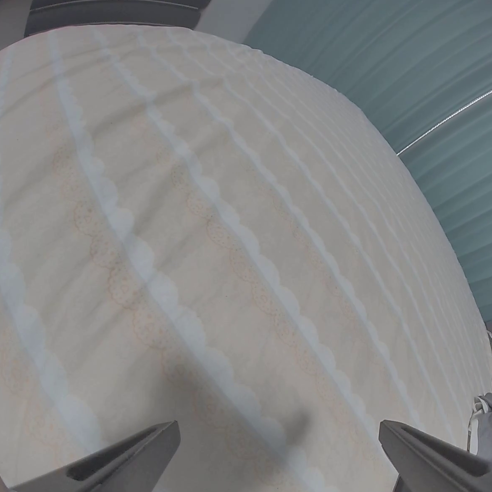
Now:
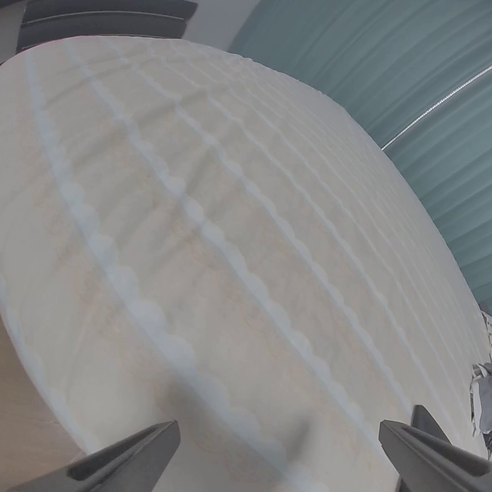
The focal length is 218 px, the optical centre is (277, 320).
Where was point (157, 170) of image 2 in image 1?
[99, 200]
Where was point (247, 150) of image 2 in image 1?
[229, 159]
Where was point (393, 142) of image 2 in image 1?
[409, 147]
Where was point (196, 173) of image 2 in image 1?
[151, 199]
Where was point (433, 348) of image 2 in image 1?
[434, 394]
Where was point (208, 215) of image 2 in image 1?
[157, 265]
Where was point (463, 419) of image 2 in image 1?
hidden
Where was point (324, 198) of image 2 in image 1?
[325, 220]
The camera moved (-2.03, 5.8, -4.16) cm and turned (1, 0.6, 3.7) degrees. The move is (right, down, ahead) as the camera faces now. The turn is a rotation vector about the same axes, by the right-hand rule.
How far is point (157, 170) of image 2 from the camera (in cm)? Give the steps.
In image 1: (99, 200)
Lens distortion: too large to triangulate
Depth ≈ 14.7 cm
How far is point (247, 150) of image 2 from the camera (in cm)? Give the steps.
In image 1: (229, 159)
Lens distortion: too large to triangulate
Depth ≈ 21.8 cm
